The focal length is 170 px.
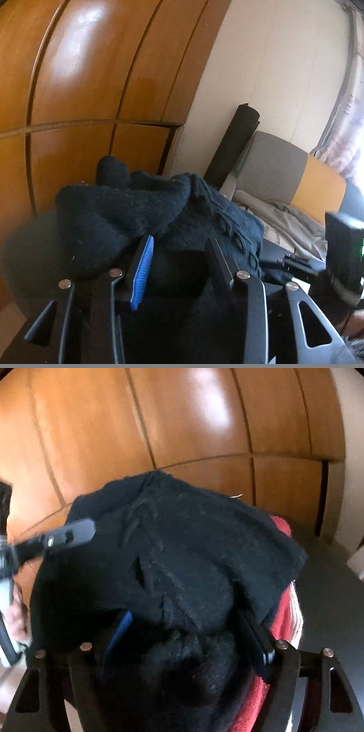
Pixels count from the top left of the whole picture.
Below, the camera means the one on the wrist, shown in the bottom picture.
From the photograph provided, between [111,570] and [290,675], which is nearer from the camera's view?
[290,675]

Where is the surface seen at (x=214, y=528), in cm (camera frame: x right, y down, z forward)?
(2.5, -1.6, 12.7)

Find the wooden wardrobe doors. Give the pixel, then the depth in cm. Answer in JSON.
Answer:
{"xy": [156, 424], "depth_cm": 46.9}

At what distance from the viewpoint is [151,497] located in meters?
0.16

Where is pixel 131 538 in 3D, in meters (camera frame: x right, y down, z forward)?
(-0.040, -0.009, 0.130)

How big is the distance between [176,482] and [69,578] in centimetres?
13.7

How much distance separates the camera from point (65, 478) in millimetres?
504

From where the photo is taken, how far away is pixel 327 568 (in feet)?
0.83

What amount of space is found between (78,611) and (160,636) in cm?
6.5

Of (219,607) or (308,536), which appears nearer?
(219,607)

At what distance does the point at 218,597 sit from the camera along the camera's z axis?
10.1 centimetres

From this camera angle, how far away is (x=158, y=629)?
8.9 cm

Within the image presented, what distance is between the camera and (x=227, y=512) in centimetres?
13.9

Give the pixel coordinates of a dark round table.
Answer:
[352,620]

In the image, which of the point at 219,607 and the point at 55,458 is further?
the point at 55,458

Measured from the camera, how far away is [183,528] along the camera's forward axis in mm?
129

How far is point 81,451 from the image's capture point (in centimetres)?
46.6

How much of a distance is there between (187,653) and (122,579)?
0.215 feet

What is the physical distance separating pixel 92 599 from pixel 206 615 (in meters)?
0.08

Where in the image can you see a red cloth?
[282,620]
